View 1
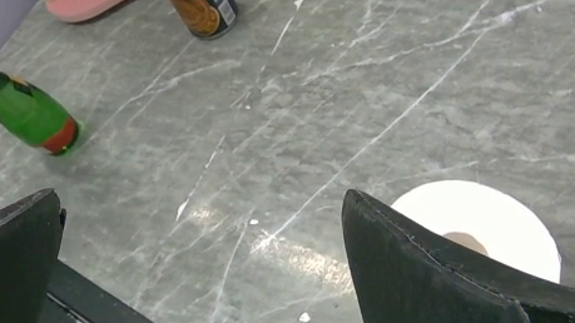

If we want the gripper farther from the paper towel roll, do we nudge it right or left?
left
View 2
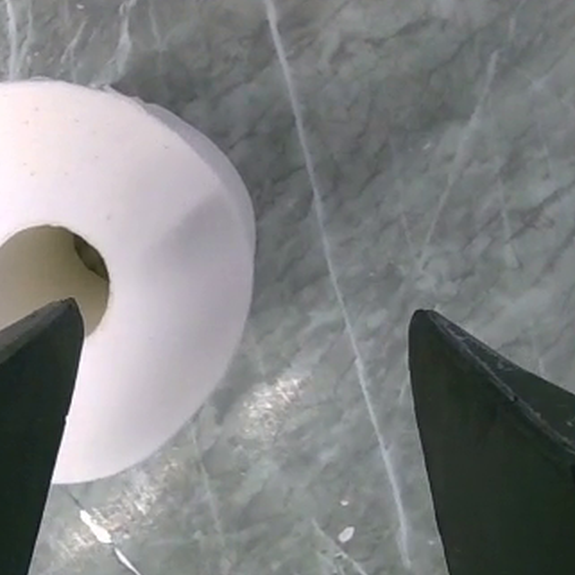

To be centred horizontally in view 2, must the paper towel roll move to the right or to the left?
right
